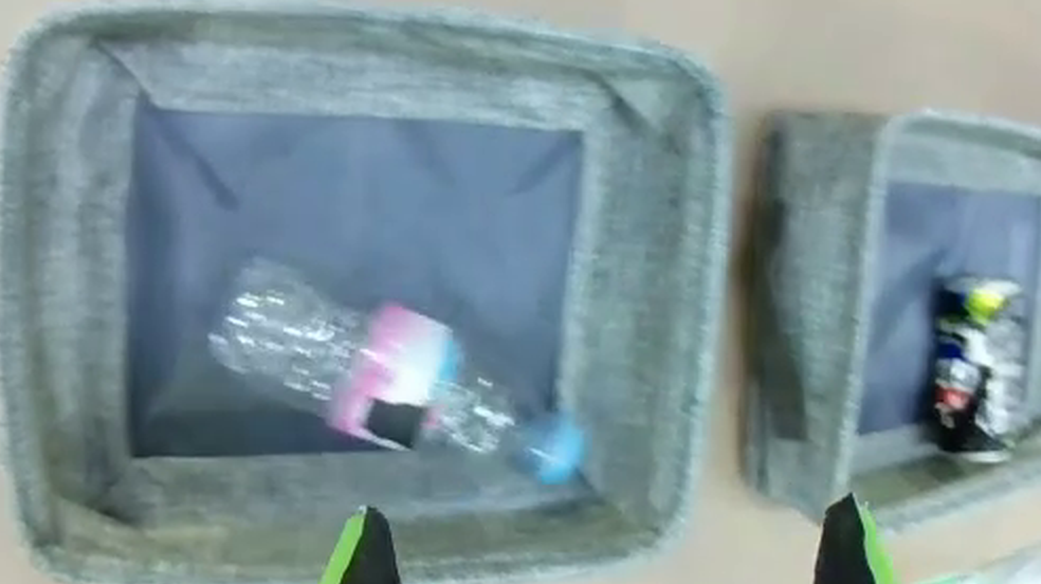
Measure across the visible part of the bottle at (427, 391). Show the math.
Physical size ≈ 17.6 cm
Opposite edges: (224, 310), (581, 453)
Apparent size = sqrt((581 - 224)^2 + (453 - 310)^2) = 385 px
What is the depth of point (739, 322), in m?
0.41
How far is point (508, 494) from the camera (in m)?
0.38
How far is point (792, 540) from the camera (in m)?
0.45
